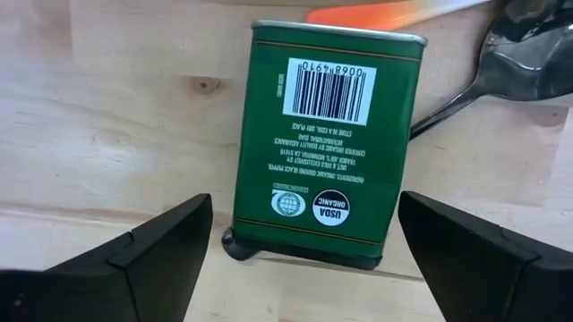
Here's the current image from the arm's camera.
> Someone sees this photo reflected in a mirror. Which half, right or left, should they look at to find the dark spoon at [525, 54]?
left
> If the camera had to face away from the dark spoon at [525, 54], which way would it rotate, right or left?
left
